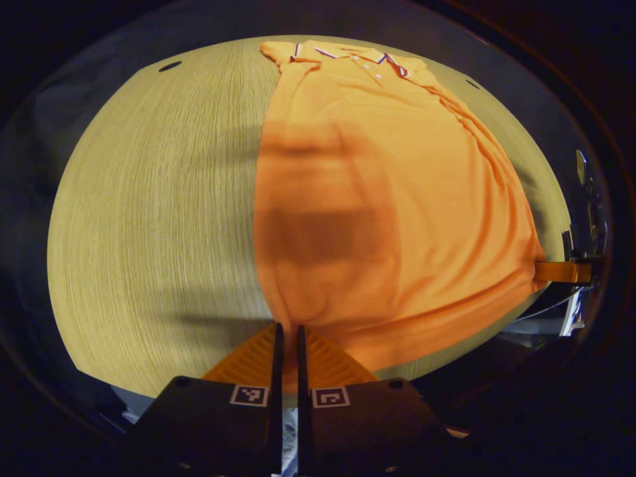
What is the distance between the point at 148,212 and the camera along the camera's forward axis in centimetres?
14.1

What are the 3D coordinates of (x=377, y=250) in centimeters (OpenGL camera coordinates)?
(4.6, -1.0, -15.9)

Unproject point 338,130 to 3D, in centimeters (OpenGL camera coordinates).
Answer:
(2.3, 11.5, -17.7)

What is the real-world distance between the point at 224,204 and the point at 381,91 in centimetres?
25.6

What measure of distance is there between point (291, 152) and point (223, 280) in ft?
0.43

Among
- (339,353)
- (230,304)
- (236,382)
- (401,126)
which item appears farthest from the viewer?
(401,126)

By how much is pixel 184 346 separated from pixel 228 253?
3.74 inches

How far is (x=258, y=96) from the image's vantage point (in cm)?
18.7

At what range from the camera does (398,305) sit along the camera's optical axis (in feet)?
0.50

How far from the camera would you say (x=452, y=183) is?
18.4cm

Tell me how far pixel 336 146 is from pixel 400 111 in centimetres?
11.8

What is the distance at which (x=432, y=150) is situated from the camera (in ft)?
0.62

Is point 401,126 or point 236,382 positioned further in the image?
point 401,126

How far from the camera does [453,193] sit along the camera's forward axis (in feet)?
0.60

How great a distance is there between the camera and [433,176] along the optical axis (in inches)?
7.17

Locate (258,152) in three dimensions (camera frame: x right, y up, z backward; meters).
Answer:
(-0.050, 0.086, -0.166)

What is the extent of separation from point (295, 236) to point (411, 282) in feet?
0.34

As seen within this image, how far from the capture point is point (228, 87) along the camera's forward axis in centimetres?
19.0

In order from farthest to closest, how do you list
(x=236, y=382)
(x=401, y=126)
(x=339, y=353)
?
(x=401, y=126) > (x=339, y=353) > (x=236, y=382)

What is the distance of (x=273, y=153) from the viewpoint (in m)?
0.17

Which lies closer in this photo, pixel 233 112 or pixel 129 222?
pixel 129 222

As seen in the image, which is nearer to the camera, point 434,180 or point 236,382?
point 236,382

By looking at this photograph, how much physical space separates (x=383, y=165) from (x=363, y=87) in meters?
0.15
